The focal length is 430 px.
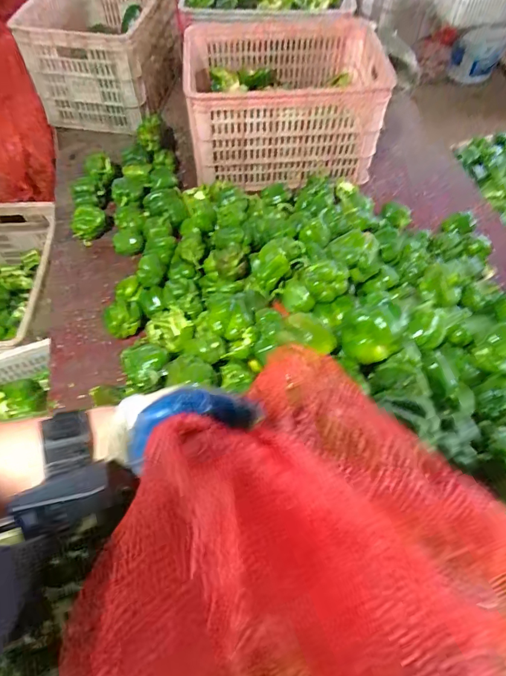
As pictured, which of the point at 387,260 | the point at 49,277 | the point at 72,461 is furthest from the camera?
the point at 49,277

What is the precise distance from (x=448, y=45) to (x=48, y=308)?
215.3 cm

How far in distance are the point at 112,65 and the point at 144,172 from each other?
0.292 metres

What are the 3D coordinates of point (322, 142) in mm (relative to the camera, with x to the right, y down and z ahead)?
(174, -491, 1087)

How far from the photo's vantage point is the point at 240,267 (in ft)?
2.968

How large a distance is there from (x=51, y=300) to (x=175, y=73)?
2.850 ft

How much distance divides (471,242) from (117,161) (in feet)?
3.149

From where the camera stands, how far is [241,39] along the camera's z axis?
1150 millimetres

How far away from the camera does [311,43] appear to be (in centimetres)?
117.8

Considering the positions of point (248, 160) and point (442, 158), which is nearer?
point (248, 160)

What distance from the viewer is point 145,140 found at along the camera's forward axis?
1.177m

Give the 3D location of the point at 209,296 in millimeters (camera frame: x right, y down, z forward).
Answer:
(-98, -93, 968)

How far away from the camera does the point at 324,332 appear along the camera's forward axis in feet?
2.205

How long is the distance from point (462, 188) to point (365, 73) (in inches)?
16.54

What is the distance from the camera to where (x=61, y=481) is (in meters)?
0.319

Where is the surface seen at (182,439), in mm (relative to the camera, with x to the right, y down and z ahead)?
(-52, 75, 319)

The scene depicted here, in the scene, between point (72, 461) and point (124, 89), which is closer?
point (72, 461)

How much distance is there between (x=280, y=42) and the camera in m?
1.162

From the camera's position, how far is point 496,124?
5.903 feet

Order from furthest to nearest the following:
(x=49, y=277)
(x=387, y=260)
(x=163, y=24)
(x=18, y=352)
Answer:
(x=163, y=24), (x=49, y=277), (x=18, y=352), (x=387, y=260)

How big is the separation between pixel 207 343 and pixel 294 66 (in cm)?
92.5

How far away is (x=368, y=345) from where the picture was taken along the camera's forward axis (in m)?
0.635

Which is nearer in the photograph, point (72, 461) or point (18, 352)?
point (72, 461)
